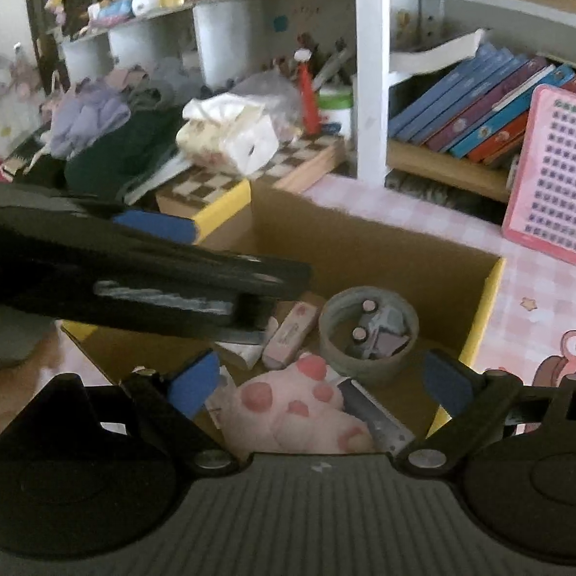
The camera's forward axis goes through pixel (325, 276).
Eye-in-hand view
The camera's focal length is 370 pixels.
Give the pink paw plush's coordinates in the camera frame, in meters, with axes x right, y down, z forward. (-0.014, 0.088, 0.210)
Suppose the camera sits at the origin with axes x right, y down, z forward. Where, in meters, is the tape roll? (0.038, 0.072, 0.266)
